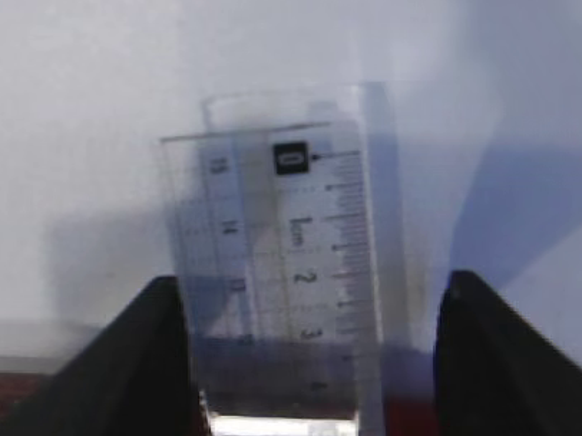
<question>Between the spot at pixel x=59, y=408 and the spot at pixel x=53, y=81, which is nearer the lens?</question>
<answer>The spot at pixel x=59, y=408</answer>
<question>How far does the spot at pixel x=403, y=221 lie from the point of view of this shot?</question>
<answer>12.2 cm</answer>
<question>From this vantage point, how far off is the spot at pixel x=123, y=238?</question>
<answer>12.4 cm</answer>
<question>What is the depth value of the spot at pixel x=134, y=403?</question>
<answer>9.1 cm</answer>
<question>Distance of the spot at pixel x=440, y=311 from camera < 20 cm? Reply YES or NO.</question>
<answer>YES</answer>
<question>Estimate how far from the lens the spot at pixel x=316, y=96 is.</question>
<answer>11.3 cm</answer>
